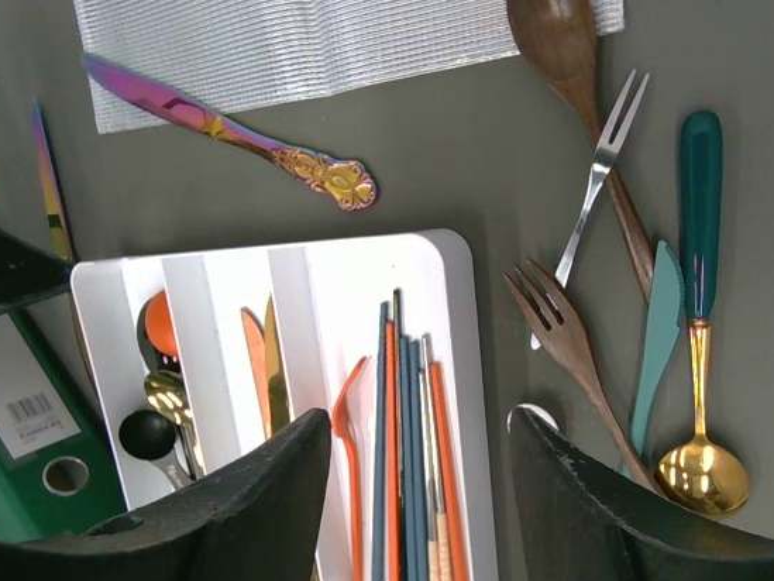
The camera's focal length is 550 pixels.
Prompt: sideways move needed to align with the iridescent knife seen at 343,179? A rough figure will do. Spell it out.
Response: left four centimetres

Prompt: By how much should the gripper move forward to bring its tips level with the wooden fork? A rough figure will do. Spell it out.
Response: nine centimetres

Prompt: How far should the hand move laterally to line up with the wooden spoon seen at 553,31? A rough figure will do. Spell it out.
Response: right five centimetres

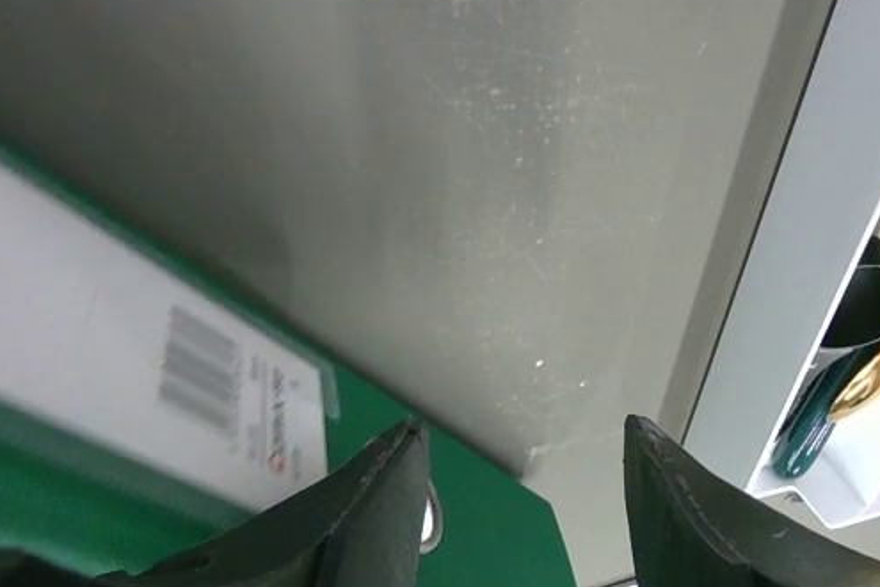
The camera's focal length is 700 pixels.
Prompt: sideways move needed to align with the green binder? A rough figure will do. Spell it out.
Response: left seven centimetres

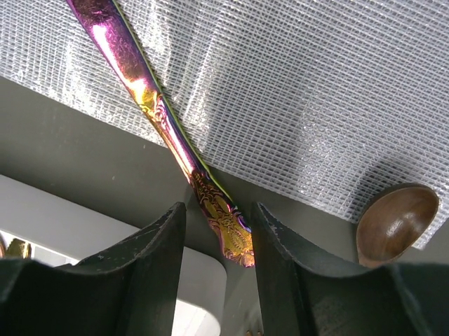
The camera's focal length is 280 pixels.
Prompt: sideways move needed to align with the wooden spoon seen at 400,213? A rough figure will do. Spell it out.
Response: right nine centimetres

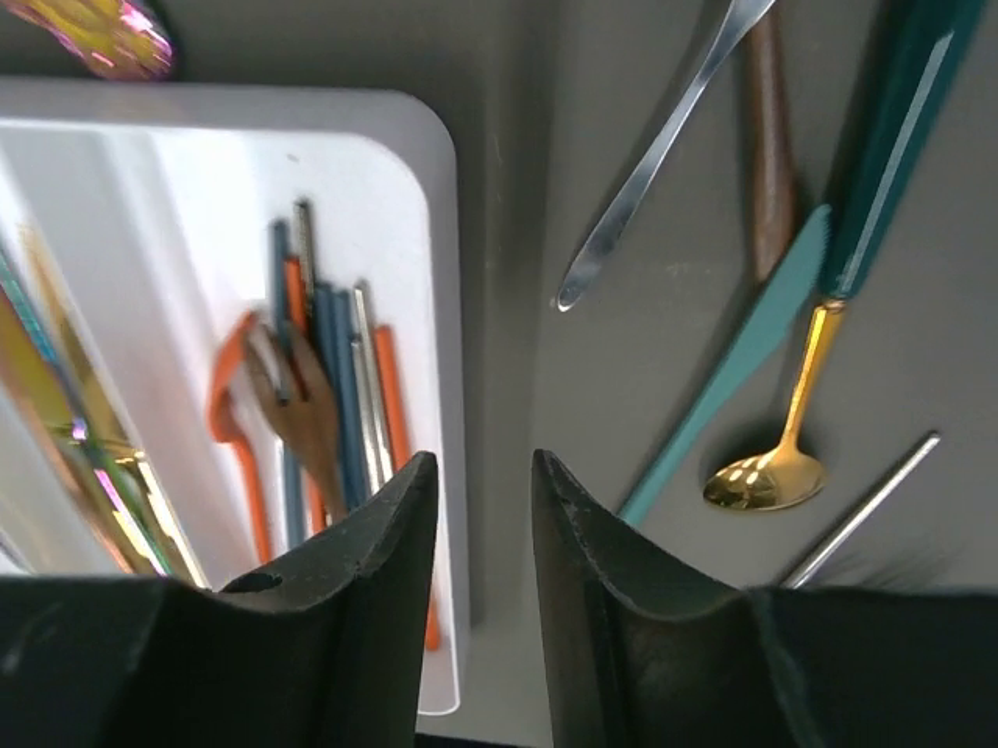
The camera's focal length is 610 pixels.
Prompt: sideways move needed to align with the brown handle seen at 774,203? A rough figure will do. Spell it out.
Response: right seven centimetres

